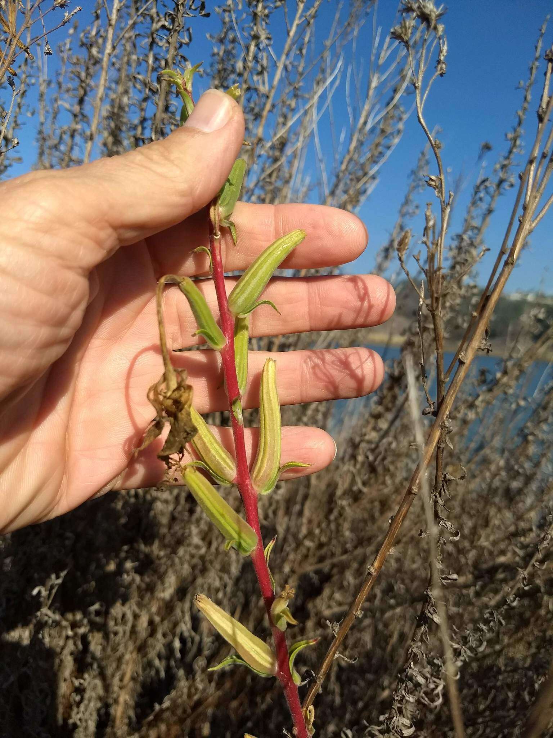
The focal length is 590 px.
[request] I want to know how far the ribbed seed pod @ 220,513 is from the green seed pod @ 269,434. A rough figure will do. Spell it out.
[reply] three centimetres
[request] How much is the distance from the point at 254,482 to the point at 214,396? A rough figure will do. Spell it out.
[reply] eight centimetres
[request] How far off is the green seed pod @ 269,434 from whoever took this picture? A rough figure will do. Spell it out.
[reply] nineteen centimetres
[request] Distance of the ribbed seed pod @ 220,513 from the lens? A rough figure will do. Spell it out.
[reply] seventeen centimetres
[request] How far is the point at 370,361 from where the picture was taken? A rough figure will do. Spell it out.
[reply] twenty-seven centimetres
